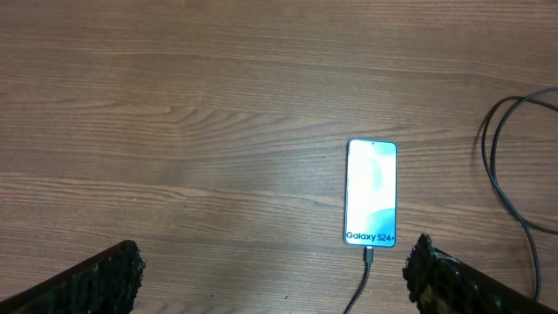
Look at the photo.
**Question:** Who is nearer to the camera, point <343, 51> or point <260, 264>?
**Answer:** Point <260, 264> is in front.

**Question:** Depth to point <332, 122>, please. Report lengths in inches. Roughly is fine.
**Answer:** 18 inches, roughly.

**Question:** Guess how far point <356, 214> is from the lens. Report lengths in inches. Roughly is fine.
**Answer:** It's roughly 16 inches from the lens.

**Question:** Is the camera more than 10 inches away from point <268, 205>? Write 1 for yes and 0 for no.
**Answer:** 1

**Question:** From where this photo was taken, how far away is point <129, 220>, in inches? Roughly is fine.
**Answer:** Its depth is about 16 inches.

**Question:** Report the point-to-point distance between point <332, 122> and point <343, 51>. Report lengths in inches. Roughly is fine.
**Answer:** Close to 5 inches.

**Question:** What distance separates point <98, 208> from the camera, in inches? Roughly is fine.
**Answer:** Maybe 16 inches.

